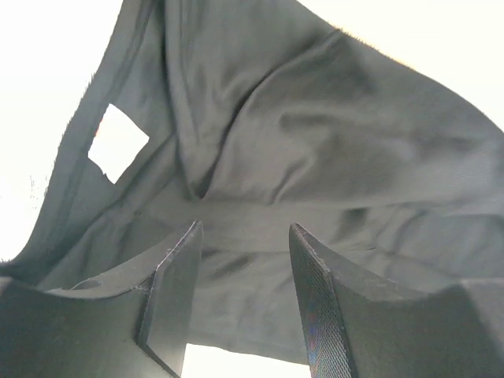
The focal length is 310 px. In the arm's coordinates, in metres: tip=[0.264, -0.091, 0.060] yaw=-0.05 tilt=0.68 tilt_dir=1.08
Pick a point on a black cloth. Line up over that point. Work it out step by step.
Black cloth: at (279, 122)
Spot straight below the gripper: (220, 203)
Offset right in the image ≈ 0.036 m
Offset up in the image ≈ 0.048 m
Image right, in the arm's axes = (cos(yaw), sin(yaw)) = (cos(-0.05), sin(-0.05)) = (0.999, -0.050)
Image up, in the arm's axes = (-sin(yaw), cos(yaw)) = (0.050, 0.999)
Move = offset right × image right + offset up × image up = 0.036 × (0.999, -0.050) + 0.048 × (0.050, 0.999) = (0.038, 0.046) m
New position = tip + move = (0.264, -0.091) + (0.038, 0.046) = (0.302, -0.045) m
Length of the move = √(0.038² + 0.046²) = 0.060 m
Lined up already (within 0.02 m)? 0.060 ≥ 0.02, so no
